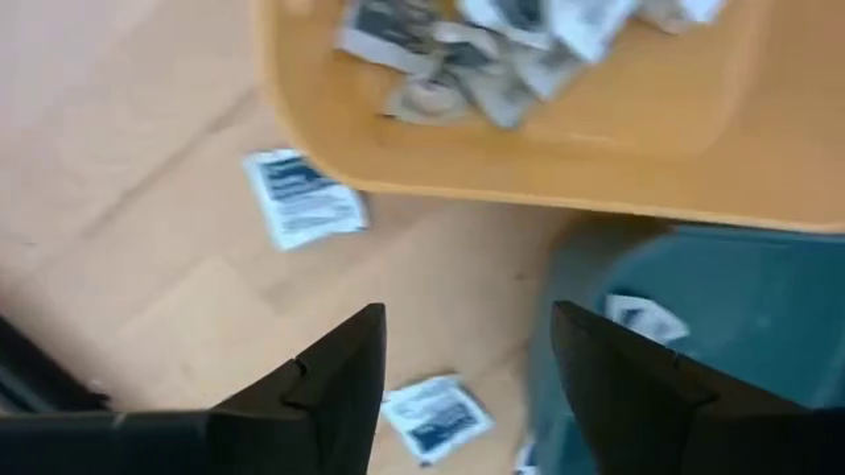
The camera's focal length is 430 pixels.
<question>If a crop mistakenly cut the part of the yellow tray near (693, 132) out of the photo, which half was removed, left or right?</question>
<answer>right</answer>
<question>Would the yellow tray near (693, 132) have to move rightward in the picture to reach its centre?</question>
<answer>no</answer>
